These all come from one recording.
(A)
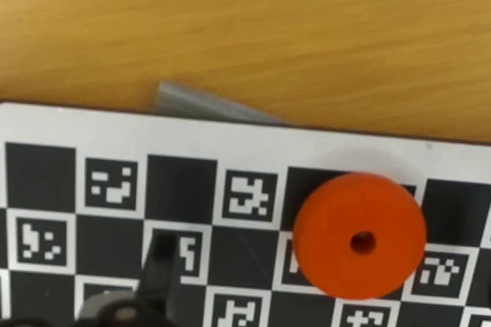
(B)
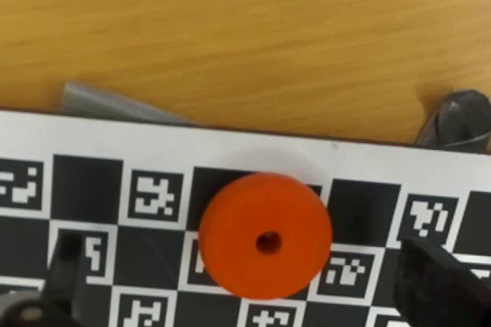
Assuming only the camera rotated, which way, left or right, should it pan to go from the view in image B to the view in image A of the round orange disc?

left

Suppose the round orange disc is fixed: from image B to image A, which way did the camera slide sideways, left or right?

left

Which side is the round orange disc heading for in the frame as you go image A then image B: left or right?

left

